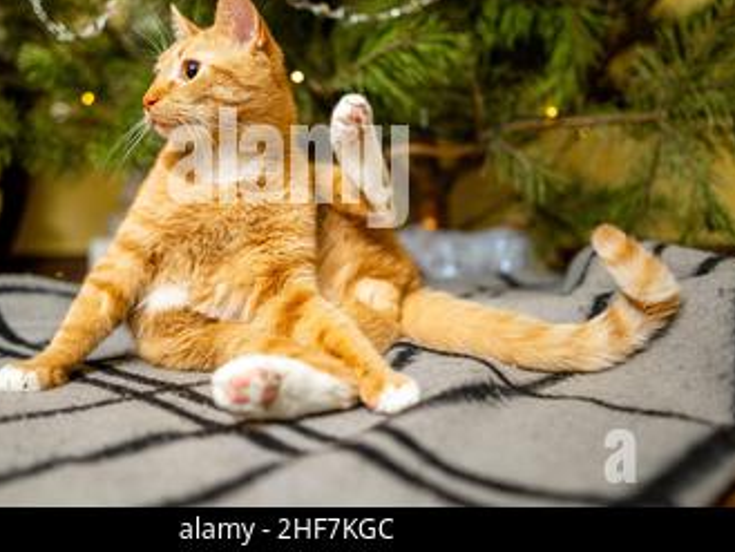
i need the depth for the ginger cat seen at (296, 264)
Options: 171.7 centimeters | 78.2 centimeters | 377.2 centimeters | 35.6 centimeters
78.2 centimeters
